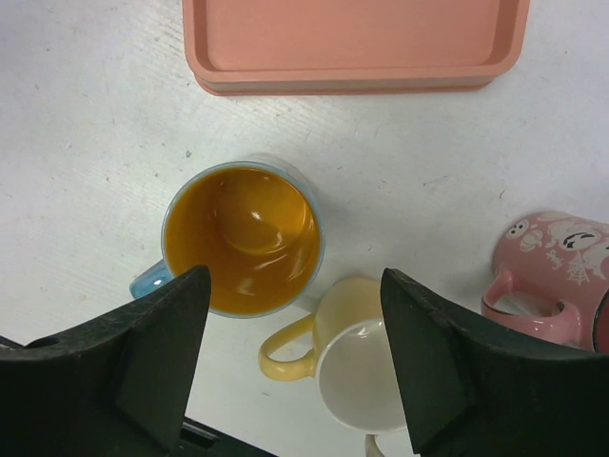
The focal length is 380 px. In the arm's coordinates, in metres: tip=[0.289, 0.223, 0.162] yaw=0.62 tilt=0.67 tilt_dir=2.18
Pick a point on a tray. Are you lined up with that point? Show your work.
Tray: at (252, 47)
Where the gripper would land if lowered straight down: (295, 211)
Error right in the picture ≈ -0.032 m
Error up in the picture ≈ 0.121 m
Picture right, in the arm's axes = (cos(yaw), sin(yaw)) = (cos(0.62), sin(0.62)) = (0.814, 0.581)
Picture up, in the arm's axes = (-sin(yaw), cos(yaw)) = (-0.581, 0.814)
Move = error right × picture right + error up × picture up = -0.032 × (0.814, 0.581) + 0.121 × (-0.581, 0.814) = (-0.096, 0.080) m
New position = tip + move = (0.289, 0.223) + (-0.096, 0.080) = (0.193, 0.303) m
Length of the move = √((-0.096)² + 0.080²) = 0.125 m
Lined up (within 0.02 m)? 0.125 ≥ 0.02, so no
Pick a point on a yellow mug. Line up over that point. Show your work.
Yellow mug: at (349, 362)
Where the gripper would land if lowered straight down: (295, 211)
Error right in the picture ≈ 0.042 m
Error up in the picture ≈ -0.110 m
Picture right, in the arm's axes = (cos(yaw), sin(yaw)) = (cos(0.62), sin(0.62)) = (0.814, 0.581)
Picture up, in the arm's axes = (-sin(yaw), cos(yaw)) = (-0.581, 0.814)
Move = error right × picture right + error up × picture up = 0.042 × (0.814, 0.581) + (-0.110) × (-0.581, 0.814) = (0.098, -0.065) m
New position = tip + move = (0.289, 0.223) + (0.098, -0.065) = (0.387, 0.158) m
Length of the move = √(0.098² + (-0.065)²) = 0.118 m
Lined up to begin with (within 0.02 m)? 0.118 ≥ 0.02, so no
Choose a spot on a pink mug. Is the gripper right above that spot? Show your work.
Pink mug: at (550, 256)
Where the gripper would land if lowered straight down: (295, 211)
Error right in the picture ≈ 0.172 m
Error up in the picture ≈ -0.019 m
Picture right, in the arm's axes = (cos(yaw), sin(yaw)) = (cos(0.62), sin(0.62)) = (0.814, 0.581)
Picture up, in the arm's axes = (-sin(yaw), cos(yaw)) = (-0.581, 0.814)
Move = error right × picture right + error up × picture up = 0.172 × (0.814, 0.581) + (-0.019) × (-0.581, 0.814) = (0.151, 0.084) m
New position = tip + move = (0.289, 0.223) + (0.151, 0.084) = (0.440, 0.307) m
Length of the move = √(0.151² + 0.084²) = 0.173 m
Lined up (within 0.02 m)? 0.173 ≥ 0.02, so no
